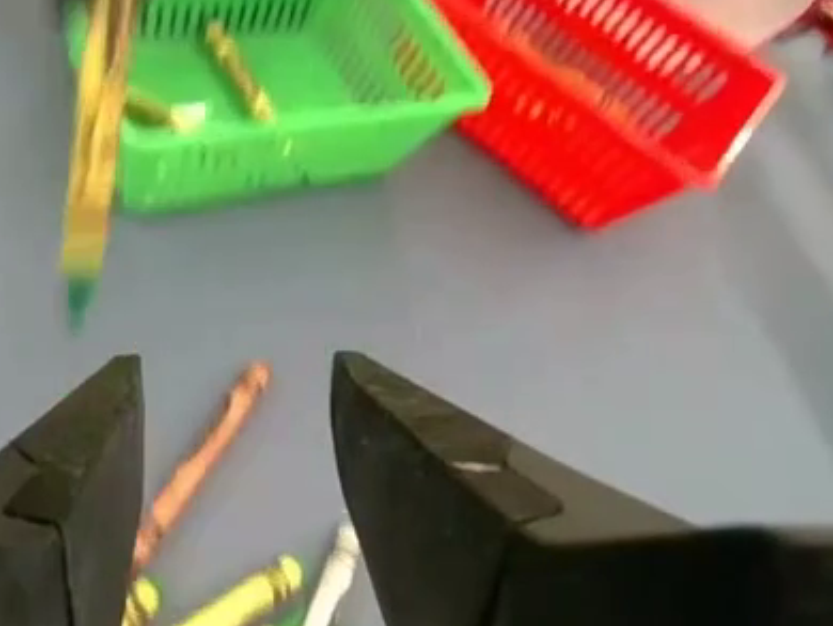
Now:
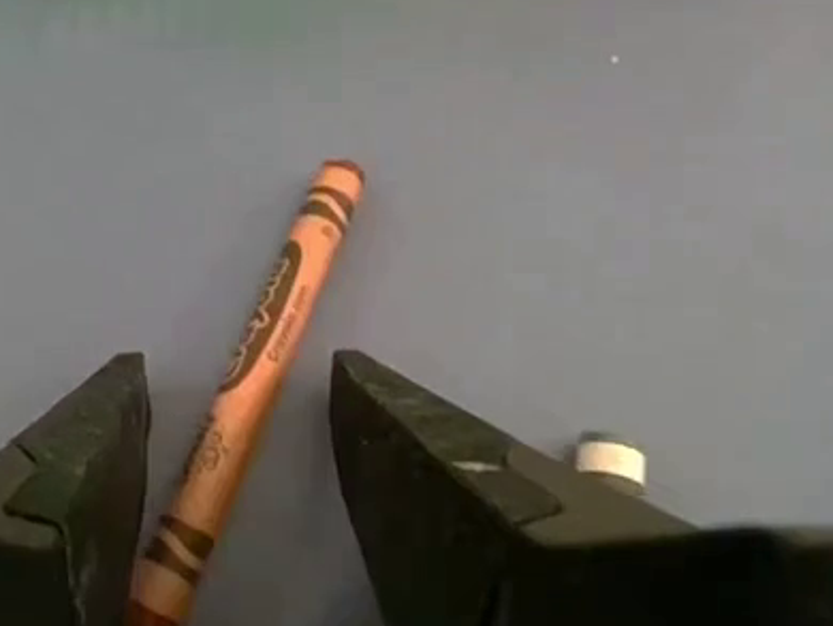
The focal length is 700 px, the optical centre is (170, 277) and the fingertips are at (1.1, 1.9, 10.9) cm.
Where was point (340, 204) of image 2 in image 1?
[256, 386]
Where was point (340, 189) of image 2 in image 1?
[258, 378]
